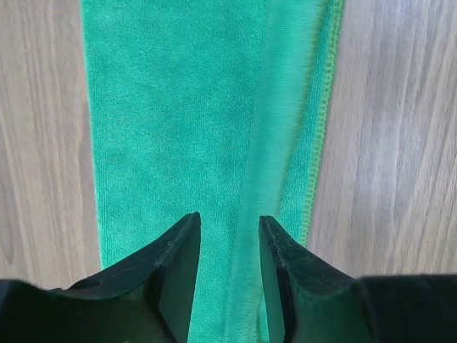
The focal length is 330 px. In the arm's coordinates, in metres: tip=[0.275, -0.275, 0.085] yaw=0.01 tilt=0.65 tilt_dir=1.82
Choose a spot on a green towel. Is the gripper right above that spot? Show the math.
Green towel: at (209, 69)
Where the gripper would land: (250, 185)
Gap right in the picture ~ -0.023 m
Gap up in the picture ~ 0.070 m
Picture right, in the arm's axes = (cos(yaw), sin(yaw)) = (cos(0.01), sin(0.01)) = (1.000, 0.010)
Picture up, in the arm's axes = (-sin(yaw), cos(yaw)) = (-0.010, 1.000)
Move = gap right * picture right + gap up * picture up = -0.023 * (1.000, 0.010) + 0.070 * (-0.010, 1.000) = (-0.024, 0.070) m
Goal = tip + move = (0.275, -0.275) + (-0.024, 0.070) = (0.251, -0.205) m
Length of the move = sqrt((-0.024)**2 + 0.070**2) = 0.074 m
Lined up (within 0.02 m)? 0.074 >= 0.02, so no
